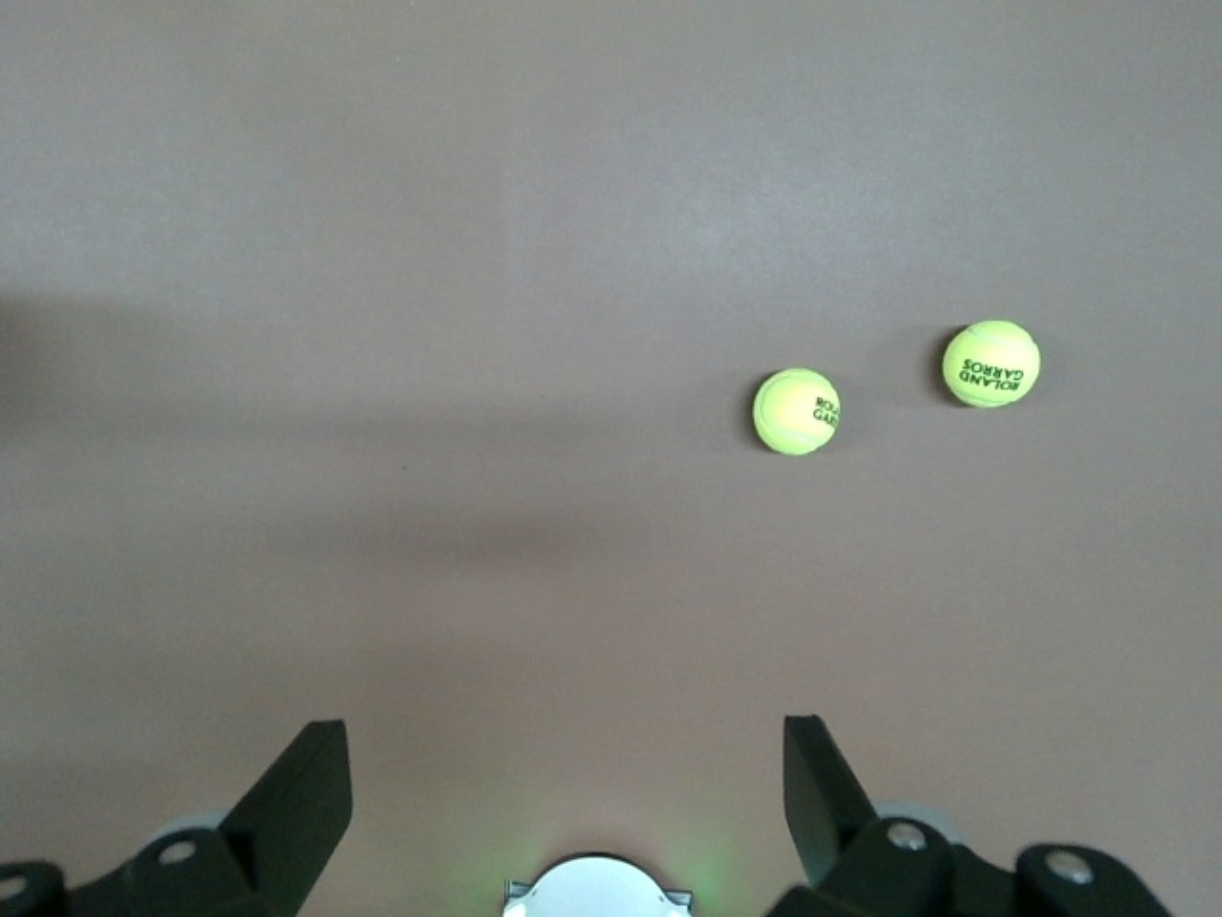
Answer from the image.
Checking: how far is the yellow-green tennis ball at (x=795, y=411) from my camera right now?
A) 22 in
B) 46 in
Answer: A) 22 in
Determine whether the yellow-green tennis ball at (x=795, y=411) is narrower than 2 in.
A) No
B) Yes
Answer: A) No
